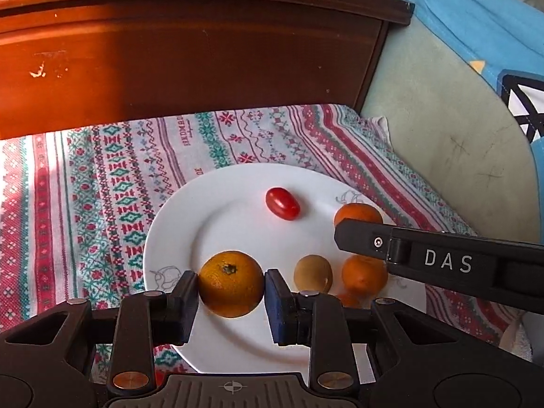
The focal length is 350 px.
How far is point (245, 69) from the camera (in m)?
0.343
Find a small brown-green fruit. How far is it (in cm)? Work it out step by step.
Position in the image: (313, 273)
Edges: (293, 272), (332, 274)
Span in pixels = √((332 − 293)² + (274 − 272)²) = 39 px
Physical span ≈ 2.5 cm
Distance = focal length × physical span ÷ span in pixels = 350 × 2.5 ÷ 39 = 22.4 cm
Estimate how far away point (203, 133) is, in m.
0.342
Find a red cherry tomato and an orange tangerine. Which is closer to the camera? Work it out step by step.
Red cherry tomato: at (282, 203), depth ≈ 26.8 cm
Orange tangerine: at (230, 283), depth ≈ 13.7 cm
Depths: 13.7 < 26.8
Answer: orange tangerine
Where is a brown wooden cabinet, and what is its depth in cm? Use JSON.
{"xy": [163, 49], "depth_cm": 30.0}
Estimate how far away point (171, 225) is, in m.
0.242
